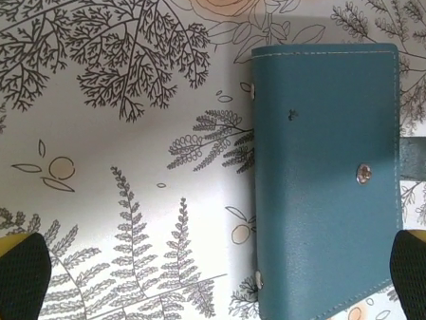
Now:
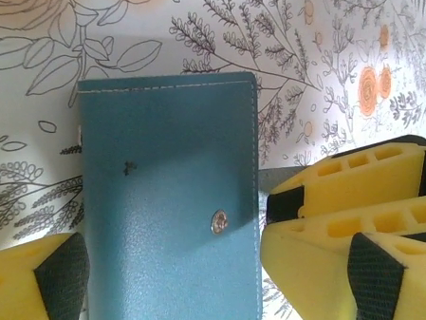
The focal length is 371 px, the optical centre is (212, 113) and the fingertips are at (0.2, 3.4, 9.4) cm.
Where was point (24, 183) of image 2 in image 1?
[230, 126]
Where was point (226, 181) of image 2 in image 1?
[369, 138]
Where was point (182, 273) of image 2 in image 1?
[331, 211]
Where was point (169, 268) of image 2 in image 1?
[321, 203]
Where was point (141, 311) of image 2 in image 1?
[299, 232]
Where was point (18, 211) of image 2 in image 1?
[226, 146]
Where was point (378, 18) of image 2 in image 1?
out of view
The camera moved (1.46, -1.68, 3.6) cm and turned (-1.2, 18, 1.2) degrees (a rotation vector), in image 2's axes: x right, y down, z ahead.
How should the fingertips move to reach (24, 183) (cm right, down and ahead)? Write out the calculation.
Same point in image 1: (230, 126)
Lens distortion: small
With the camera's turn undone = (230, 126) rotated by (1.2, -18, -1.2) degrees = (111, 119)
Shift in x = 111 - 24 = 87 px
Pixels from centre = 111 - 212 = -101 px
Depth = (focal length · move right - pixels from centre · move ahead) / shift = (371 · 1.46 - (-101) · 3.6) / 87 = (541.66 - (-363.6)) / 87 = 905.26 / 87 = 10.4 cm
Right of the camera = (x - centre x) · depth / focal length = (24 - 212) · 10.4 / 371 = -5.3 cm
Down from the camera = (y - centre y) · depth / focal length = (183 - 113) · 10.4 / 371 = 2.0 cm
Offset = (right, down, depth) - fingertips = (-5.3, 2.0, 10.4) - (0.2, 3.4, 9.4) = (-5.5, -1.4, 1.0) cm
Would the fingertips close on that exact spot? no
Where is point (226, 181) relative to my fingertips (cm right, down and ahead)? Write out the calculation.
Same point in image 1: (369, 138)
Lens distortion: small
With the camera's turn undone = (369, 138) rotated by (1.2, -18, -1.2) degrees = (244, 127)
Shift in y = 127 - 181 = -54 px
Pixels from centre = 127 - 113 = 14 px
Depth = (focal length · move down - pixels from centre · move ahead) / shift = (371 · (-1.68) - 14 · 3.6) / (-54) = (-623.28 - 50.4) / (-54) = -673.68 / (-54) = 12.5 cm
Right of the camera = (x - centre x) · depth / focal length = (226 - 212) · 12.5 / 371 = 0.5 cm
Down from the camera = (y - centre y) · depth / focal length = (181 - 113) · 12.5 / 371 = 2.3 cm
Offset = (right, down, depth) - fingertips = (0.5, 2.3, 12.5) - (0.2, 3.4, 9.4) = (0.3, -1.1, 3.1) cm
Would the fingertips close on that exact spot? no
